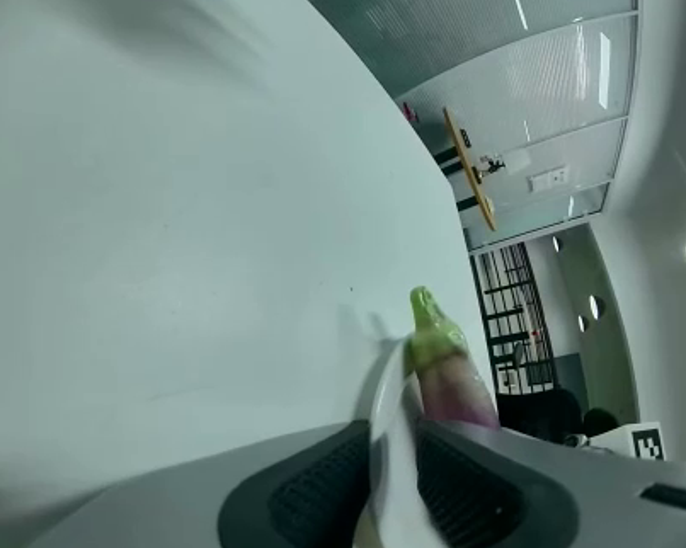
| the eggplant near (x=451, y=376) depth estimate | 0.11 m. |
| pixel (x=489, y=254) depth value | 3.88 m. |
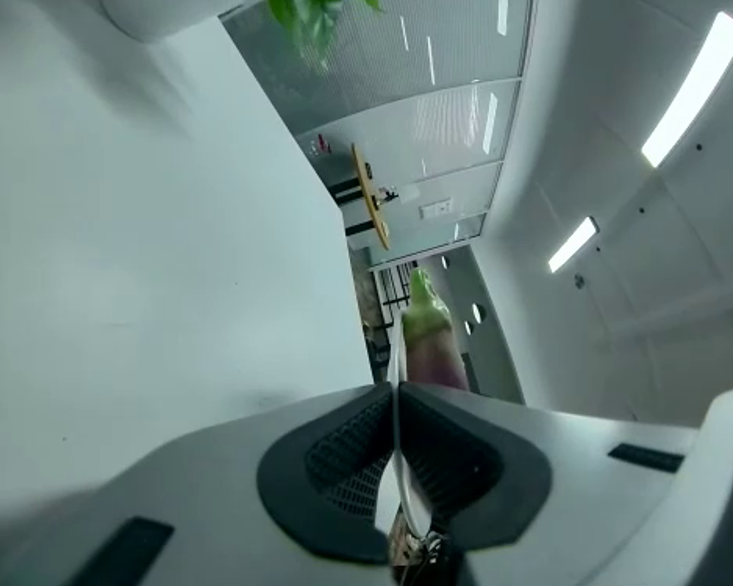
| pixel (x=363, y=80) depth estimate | 1.36 m. |
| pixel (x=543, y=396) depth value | 3.12 m. |
